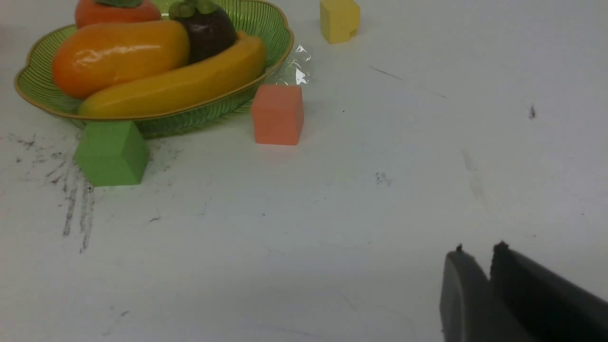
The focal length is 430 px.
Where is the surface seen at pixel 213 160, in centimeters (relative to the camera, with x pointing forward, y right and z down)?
(34.4, -8.0, -1.5)

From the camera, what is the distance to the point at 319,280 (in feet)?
0.849

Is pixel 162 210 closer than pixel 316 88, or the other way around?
pixel 162 210

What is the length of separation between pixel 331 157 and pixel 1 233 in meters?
0.240

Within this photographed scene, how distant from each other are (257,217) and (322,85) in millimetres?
172

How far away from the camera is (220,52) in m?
0.423

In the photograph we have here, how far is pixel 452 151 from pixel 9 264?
0.320m

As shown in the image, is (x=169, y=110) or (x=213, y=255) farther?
(x=169, y=110)

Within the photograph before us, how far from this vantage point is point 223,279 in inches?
10.38

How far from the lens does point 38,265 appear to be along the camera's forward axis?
278mm

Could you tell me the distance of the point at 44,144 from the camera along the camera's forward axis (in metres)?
0.371

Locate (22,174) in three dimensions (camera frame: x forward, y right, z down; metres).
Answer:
(0.344, -0.231, -0.003)

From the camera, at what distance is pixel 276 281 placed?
0.853ft

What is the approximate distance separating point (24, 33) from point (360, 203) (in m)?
0.504

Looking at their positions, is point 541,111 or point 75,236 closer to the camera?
point 75,236

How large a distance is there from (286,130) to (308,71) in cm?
11.8

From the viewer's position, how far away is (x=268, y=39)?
1.460 feet

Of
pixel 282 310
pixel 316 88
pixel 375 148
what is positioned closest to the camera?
pixel 282 310

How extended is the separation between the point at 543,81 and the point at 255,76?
265 millimetres

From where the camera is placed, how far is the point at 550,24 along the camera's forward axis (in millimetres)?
478

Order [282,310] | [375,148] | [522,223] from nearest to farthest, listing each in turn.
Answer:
[282,310] < [522,223] < [375,148]

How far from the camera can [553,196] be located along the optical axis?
0.296 meters

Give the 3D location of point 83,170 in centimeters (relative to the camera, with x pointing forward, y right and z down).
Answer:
(31.3, -16.6, -0.6)
